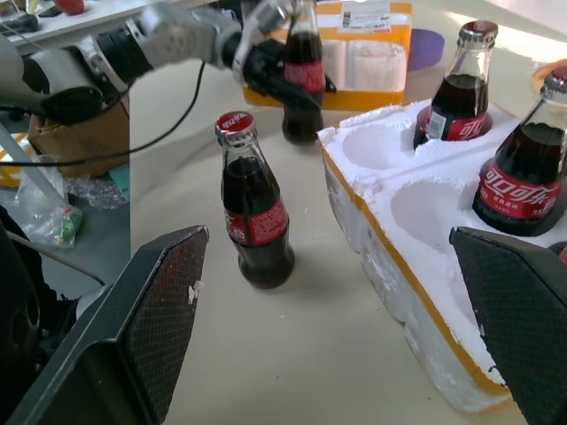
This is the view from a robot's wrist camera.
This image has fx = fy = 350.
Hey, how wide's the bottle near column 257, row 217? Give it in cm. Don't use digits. five centimetres
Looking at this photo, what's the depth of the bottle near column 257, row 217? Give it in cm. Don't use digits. twenty-seven centimetres
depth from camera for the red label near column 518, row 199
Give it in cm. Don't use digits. twenty-four centimetres
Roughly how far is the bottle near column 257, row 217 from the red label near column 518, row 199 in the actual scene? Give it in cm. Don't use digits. nineteen centimetres
